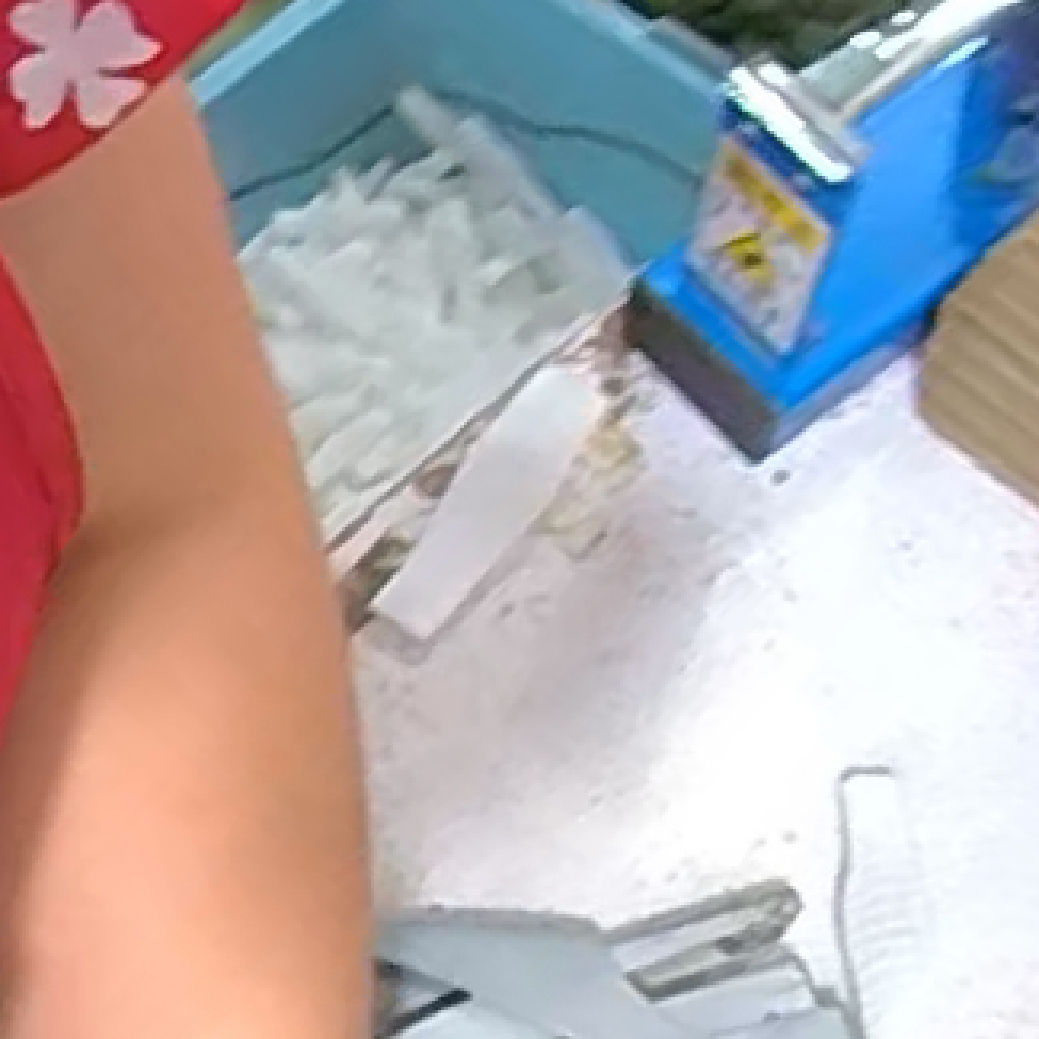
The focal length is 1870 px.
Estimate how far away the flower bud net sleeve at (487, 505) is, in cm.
53.4
